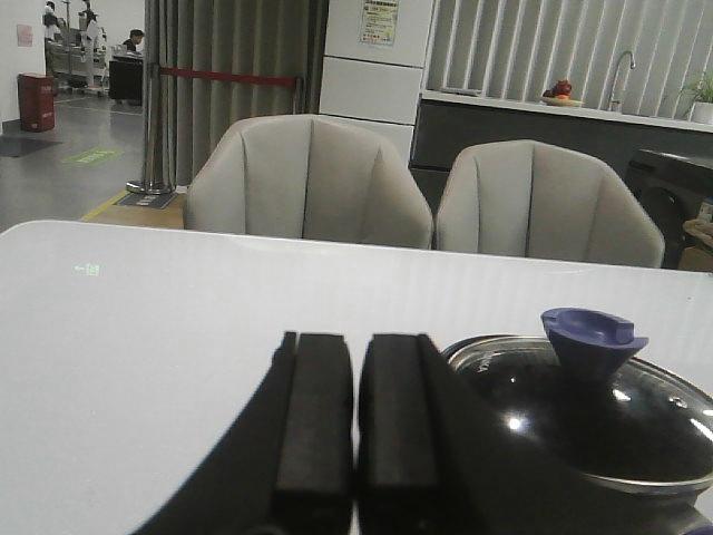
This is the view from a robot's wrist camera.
Which of pixel <426, 367> and pixel <400, 269> is the camera farther from?
1) pixel <426, 367>
2) pixel <400, 269>
Answer: 2
Tell me how far into the scene pixel <344, 183> sits, measured from the camera.
1) 49.2 centimetres
2) 73.8 centimetres
3) 110.7 centimetres
Answer: 3
I'd like the distance from the camera to pixel <667, 280>.
1) 42.4 centimetres
2) 89.3 centimetres
Answer: 2
Next, the distance between pixel <47, 282> and pixel <344, 183>.
1) 21.4 centimetres
2) 36.0 centimetres
3) 60.7 centimetres
Answer: 3
What depth does the camera see pixel <573, 333> at?
1) 33.1 centimetres
2) 72.0 centimetres
Answer: 1
Checking: how far is pixel <47, 282> from my camera right now?
1) 96.7 centimetres
2) 150.7 centimetres
3) 39.8 centimetres
4) 62.0 centimetres
Answer: 4
I'd like the distance from the camera to pixel <235, 474>.
1) 14.1 centimetres
2) 7.4 centimetres
Answer: 2
